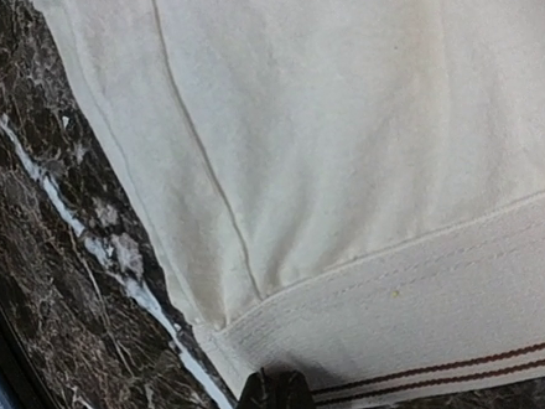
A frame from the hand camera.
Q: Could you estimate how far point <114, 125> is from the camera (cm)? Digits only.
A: 10.5
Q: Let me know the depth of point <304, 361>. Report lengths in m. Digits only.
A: 0.097
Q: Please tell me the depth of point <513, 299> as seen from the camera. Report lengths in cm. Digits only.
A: 7.2
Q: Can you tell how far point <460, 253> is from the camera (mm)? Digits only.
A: 75
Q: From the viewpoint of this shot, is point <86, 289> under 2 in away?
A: no
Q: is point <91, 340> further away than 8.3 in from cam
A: no
